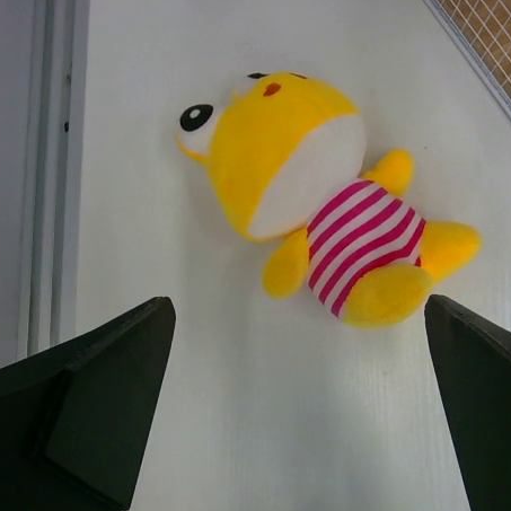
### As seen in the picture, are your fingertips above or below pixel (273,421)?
above

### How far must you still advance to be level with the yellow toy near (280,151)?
11.9 cm

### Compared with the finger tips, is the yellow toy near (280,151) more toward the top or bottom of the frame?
top

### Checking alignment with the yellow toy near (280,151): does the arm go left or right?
left

